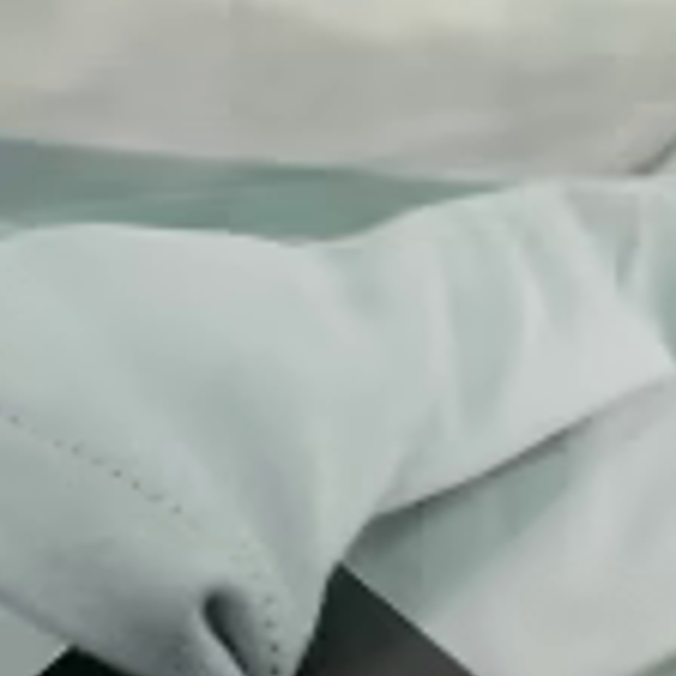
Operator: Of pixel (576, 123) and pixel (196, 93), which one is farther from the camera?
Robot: pixel (576, 123)
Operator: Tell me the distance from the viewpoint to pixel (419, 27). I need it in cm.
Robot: 31.2cm
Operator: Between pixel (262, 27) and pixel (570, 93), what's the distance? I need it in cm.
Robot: 9.4cm
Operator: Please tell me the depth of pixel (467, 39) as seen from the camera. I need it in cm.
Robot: 32.3cm
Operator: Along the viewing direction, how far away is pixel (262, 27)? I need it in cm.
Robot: 28.4cm
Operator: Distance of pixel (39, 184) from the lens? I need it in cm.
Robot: 25.3cm
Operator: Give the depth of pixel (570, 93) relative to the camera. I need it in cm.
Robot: 34.7cm
